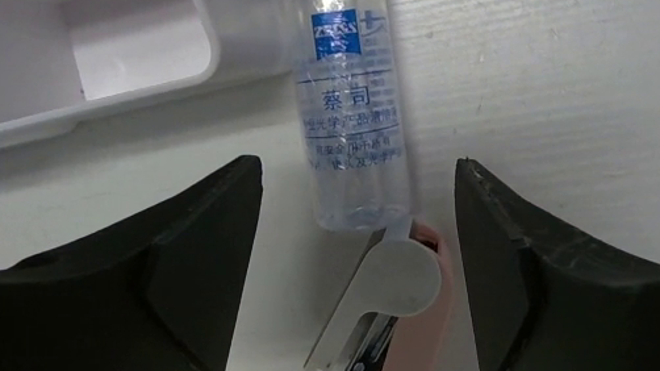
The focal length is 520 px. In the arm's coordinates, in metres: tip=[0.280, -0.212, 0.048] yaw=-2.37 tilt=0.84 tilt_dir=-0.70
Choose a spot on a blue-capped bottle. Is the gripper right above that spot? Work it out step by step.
Blue-capped bottle: at (347, 80)
Spot straight below the gripper: (361, 163)
Gap right in the picture ≈ -0.004 m
Gap up in the picture ≈ 0.026 m
Picture right, in the arm's axes = (cos(yaw), sin(yaw)) = (cos(-2.37), sin(-2.37)) = (-0.717, -0.697)
Picture up, in the arm's axes = (-sin(yaw), cos(yaw)) = (0.697, -0.717)
Move = gap right × picture right + gap up × picture up = -0.004 × (-0.717, -0.697) + 0.026 × (0.697, -0.717) = (0.021, -0.016) m
Target = tip + move = (0.280, -0.212) + (0.021, -0.016) = (0.301, -0.228) m
Distance to move = √(0.021² + (-0.016)²) = 0.026 m
Lined up (within 0.02 m)? 0.026 ≥ 0.02, so no
